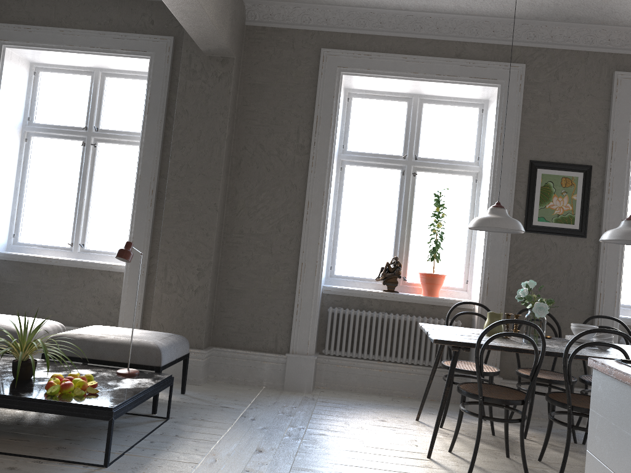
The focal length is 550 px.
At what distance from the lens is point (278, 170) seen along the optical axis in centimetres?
478

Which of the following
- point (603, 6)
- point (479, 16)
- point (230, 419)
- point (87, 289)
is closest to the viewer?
point (230, 419)

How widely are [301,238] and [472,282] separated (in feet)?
5.31

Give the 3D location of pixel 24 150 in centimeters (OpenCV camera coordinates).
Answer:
(-306, -84, 532)

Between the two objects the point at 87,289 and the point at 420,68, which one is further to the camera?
the point at 87,289

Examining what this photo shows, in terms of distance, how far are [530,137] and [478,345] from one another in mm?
2311

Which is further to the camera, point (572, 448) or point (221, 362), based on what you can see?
point (221, 362)

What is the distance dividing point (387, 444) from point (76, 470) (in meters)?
1.81

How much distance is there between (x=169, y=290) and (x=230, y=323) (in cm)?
59

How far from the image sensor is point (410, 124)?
510 centimetres

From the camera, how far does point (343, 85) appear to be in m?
4.96

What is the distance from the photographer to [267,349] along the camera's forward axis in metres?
4.70

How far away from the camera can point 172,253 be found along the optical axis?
4.59 meters

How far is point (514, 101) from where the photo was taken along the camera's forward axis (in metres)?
4.66

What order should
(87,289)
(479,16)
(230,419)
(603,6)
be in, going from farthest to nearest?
(87,289)
(479,16)
(603,6)
(230,419)

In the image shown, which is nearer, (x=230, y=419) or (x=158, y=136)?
(x=230, y=419)

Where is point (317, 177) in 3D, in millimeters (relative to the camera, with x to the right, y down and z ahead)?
(-191, -515, 4726)

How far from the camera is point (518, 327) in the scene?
14.3 feet

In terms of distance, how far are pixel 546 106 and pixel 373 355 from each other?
262 cm

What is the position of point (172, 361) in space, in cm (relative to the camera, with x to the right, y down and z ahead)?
(-117, 88, 384)

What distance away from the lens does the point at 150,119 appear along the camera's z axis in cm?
483

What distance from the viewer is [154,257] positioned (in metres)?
4.80

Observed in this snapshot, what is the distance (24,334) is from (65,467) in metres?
0.87
